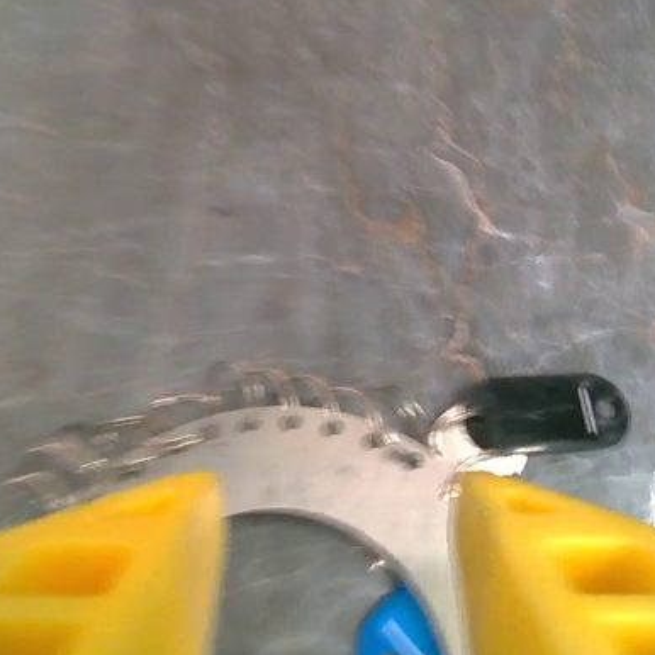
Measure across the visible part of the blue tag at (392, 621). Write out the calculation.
Physical size ≈ 1.8 cm
Edge pixels: (362, 621), (433, 621)
Apparent size = 433 − 362 = 71 px
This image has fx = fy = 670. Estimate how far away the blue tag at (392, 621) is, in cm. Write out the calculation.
Distance from the camera = focal length × physical size ÷ apparent size = 670 × 1.8 ÷ 71 = 17.0 cm
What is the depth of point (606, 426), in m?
0.19
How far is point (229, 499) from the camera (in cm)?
18.2
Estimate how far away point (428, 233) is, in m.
0.23
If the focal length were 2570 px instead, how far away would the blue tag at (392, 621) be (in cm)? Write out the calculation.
Distance from the camera = focal length × physical size ÷ apparent size = 2570 × 1.8 ÷ 71 = 65.2 cm
